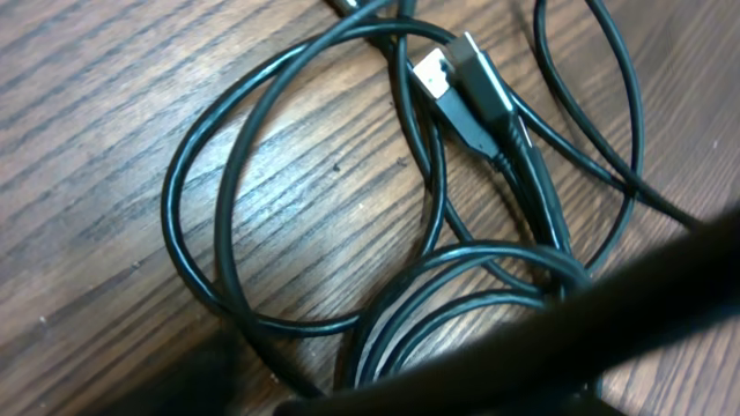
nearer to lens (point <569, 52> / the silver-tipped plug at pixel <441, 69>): the silver-tipped plug at pixel <441, 69>
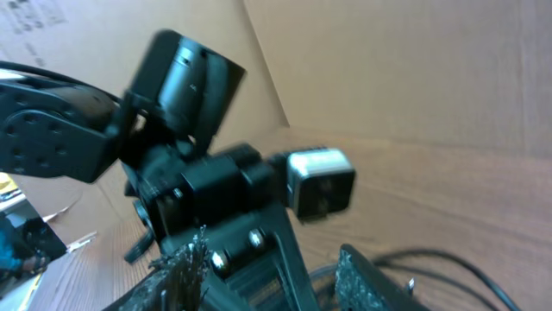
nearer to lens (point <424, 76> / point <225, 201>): point <225, 201>
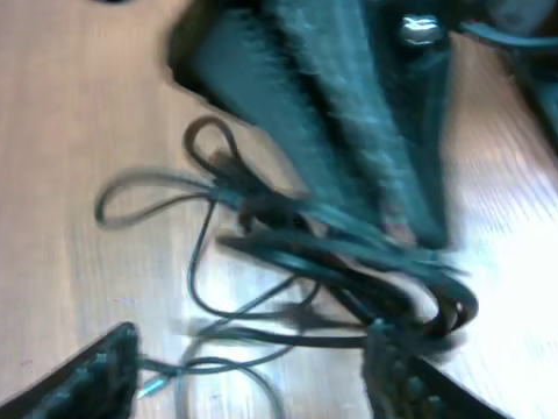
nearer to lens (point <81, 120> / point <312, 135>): point <312, 135>
